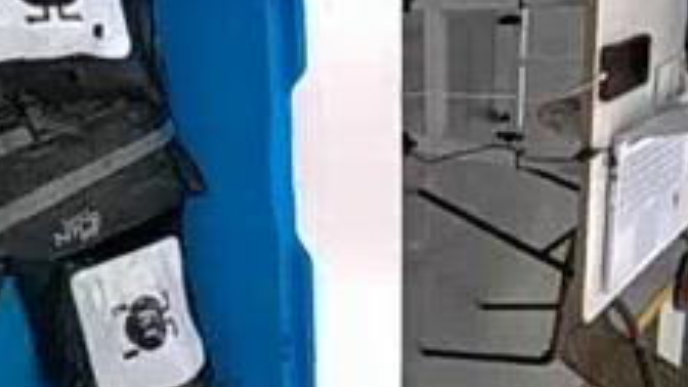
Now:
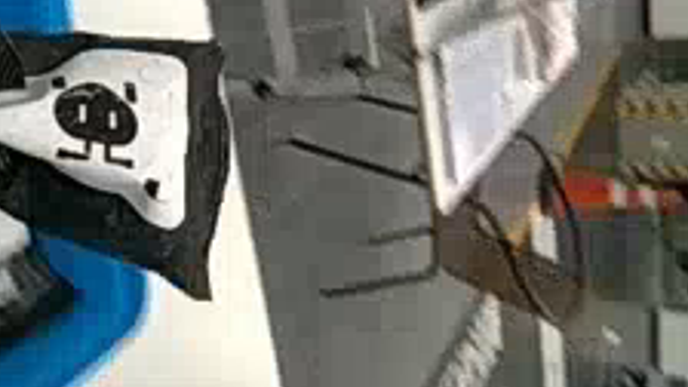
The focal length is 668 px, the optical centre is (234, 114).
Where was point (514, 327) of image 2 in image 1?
out of view
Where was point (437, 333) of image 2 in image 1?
out of view
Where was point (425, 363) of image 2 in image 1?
out of view
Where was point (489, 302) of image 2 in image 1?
out of view
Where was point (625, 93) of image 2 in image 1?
out of view
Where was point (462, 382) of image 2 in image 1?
out of view
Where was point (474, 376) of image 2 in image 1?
out of view
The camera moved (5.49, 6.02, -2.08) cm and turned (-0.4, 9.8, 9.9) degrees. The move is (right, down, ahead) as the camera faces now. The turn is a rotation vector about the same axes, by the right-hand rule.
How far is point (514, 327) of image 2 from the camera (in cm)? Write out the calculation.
Match in image 1: out of view, so can't triangulate
Depth by eye ~ 407.1 cm
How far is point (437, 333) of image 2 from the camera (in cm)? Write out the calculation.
Match in image 1: out of view, so can't triangulate
Depth by eye ~ 302.2 cm
